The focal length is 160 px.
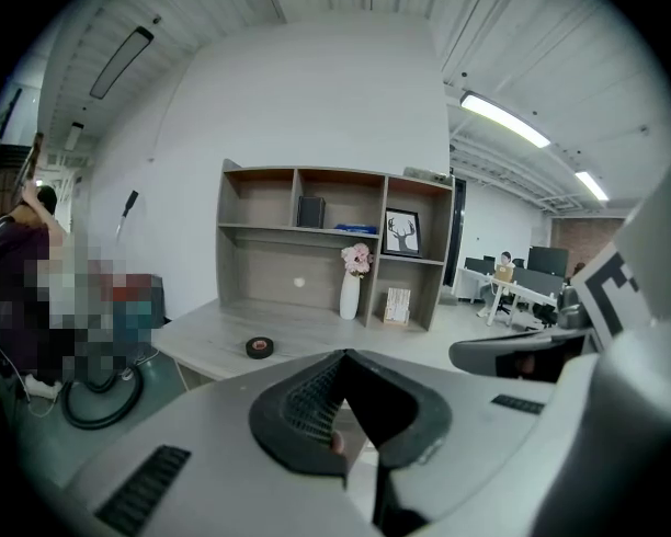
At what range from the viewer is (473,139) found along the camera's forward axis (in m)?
1.620

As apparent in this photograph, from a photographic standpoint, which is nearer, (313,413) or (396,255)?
(313,413)

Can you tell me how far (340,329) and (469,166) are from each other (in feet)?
12.685

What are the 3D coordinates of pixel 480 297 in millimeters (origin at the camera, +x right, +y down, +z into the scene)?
(2903, 583, 2645)

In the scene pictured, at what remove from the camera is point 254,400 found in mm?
51

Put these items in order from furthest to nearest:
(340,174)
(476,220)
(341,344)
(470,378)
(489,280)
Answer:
(476,220)
(489,280)
(340,174)
(341,344)
(470,378)

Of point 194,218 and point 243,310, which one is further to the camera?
point 194,218

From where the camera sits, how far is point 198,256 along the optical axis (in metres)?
0.801

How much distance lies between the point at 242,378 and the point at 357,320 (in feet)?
2.007

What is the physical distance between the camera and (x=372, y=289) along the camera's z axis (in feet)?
1.859

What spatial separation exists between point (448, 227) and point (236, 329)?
0.810 meters

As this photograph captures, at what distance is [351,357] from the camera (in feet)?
0.309

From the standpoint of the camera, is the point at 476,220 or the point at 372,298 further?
the point at 476,220

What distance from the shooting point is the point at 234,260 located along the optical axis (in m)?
0.691

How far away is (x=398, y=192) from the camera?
62.2 cm

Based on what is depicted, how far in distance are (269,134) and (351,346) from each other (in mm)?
971

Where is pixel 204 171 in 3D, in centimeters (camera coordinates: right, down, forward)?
(-73.3, -54.1, 71.0)

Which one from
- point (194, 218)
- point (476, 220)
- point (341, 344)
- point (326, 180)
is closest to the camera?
point (341, 344)

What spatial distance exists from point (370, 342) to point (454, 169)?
3.590 metres

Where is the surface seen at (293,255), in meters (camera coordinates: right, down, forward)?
(-0.182, -0.055, 0.703)

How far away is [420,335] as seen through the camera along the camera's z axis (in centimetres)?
54.9

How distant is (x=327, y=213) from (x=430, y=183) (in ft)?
1.335

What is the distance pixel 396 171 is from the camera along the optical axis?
616 mm
